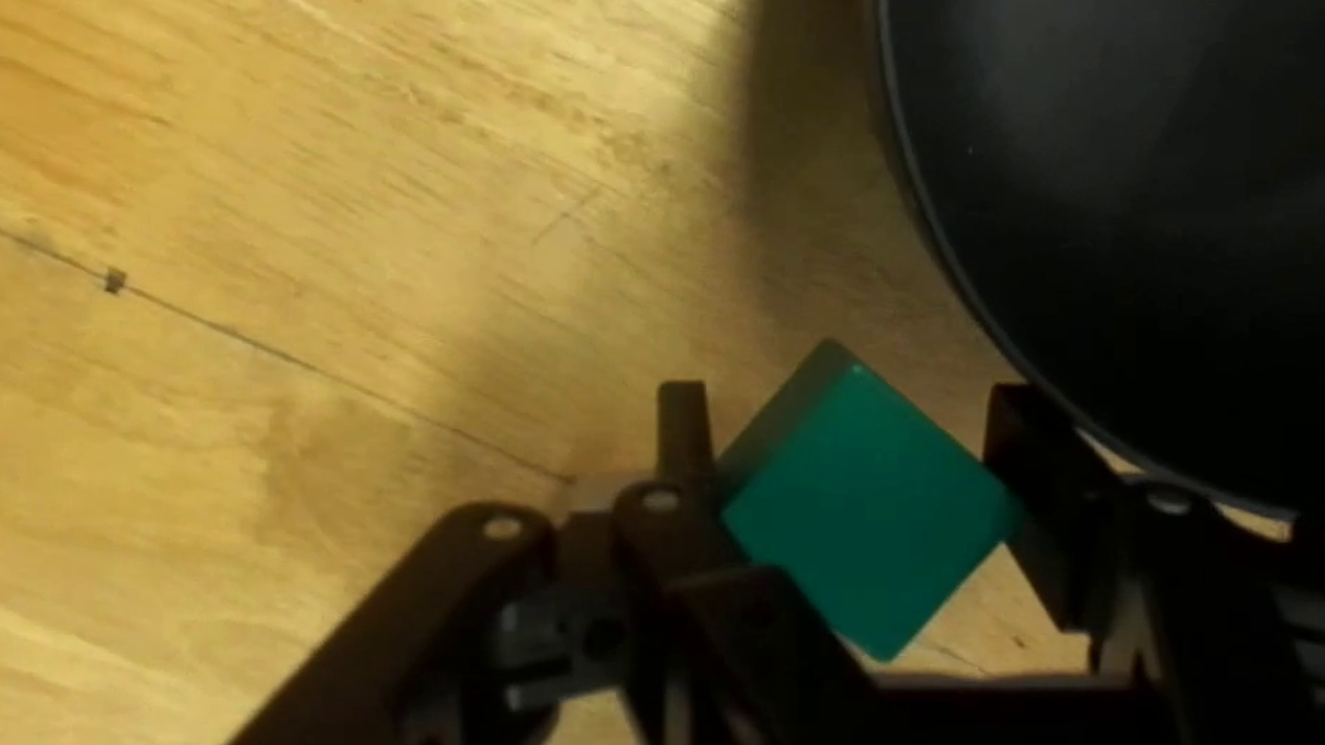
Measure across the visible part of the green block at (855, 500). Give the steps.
Real size ≈ 3.9 cm
Edges: (758, 416), (955, 588)
Apparent size = √((955 − 758)² + (588 − 416)²) = 262 px
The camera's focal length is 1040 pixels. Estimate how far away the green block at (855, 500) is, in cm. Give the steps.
Distance = focal length × real size / apparent size = 1040 × 3.9 / 262 = 15.5 cm
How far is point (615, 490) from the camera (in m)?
0.223
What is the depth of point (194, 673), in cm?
23.2
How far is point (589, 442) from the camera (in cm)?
22.3
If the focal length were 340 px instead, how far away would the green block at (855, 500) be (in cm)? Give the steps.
Distance = focal length × real size / apparent size = 340 × 3.9 / 262 = 5.1 cm
